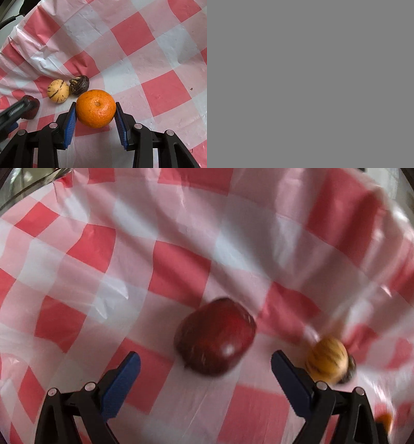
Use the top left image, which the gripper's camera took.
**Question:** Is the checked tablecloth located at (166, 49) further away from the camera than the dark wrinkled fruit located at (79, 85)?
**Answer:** No.

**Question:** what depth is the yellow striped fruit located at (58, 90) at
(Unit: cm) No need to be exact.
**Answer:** 18 cm.

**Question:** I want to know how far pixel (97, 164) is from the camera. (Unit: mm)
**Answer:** 106 mm.

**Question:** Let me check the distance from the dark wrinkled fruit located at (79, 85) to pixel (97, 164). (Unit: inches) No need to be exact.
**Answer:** 5 in.

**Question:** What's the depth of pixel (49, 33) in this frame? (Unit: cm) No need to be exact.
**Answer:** 15 cm.

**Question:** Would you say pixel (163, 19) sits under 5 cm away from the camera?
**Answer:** No.

